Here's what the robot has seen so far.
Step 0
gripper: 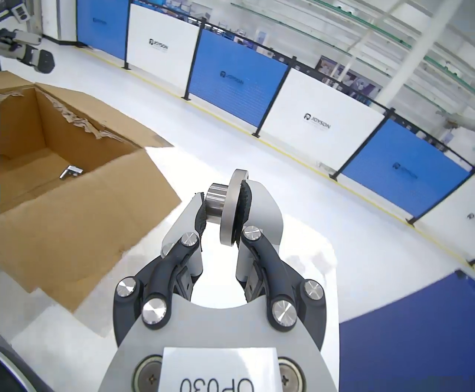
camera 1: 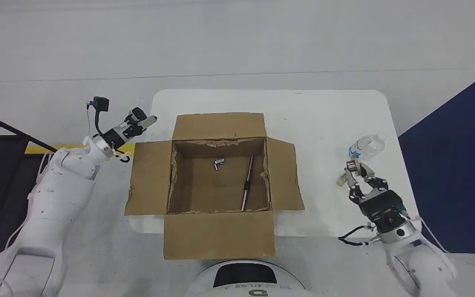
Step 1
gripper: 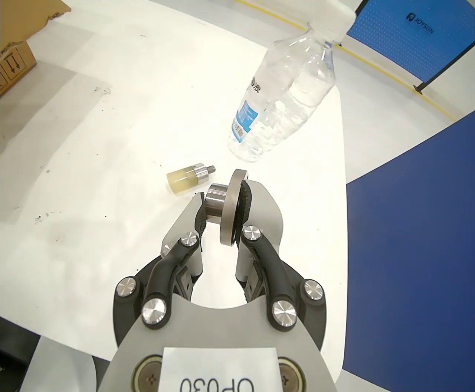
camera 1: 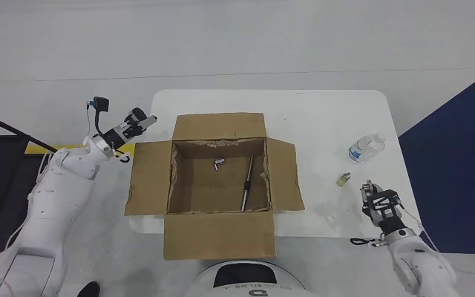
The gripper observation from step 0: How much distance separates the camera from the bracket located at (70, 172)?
Approximately 0.41 metres.
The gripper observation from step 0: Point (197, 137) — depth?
That's 2.10 metres.
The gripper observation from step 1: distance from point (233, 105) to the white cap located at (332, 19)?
I'd say 0.21 metres.
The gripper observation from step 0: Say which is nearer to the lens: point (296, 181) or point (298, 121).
Point (296, 181) is closer to the camera.
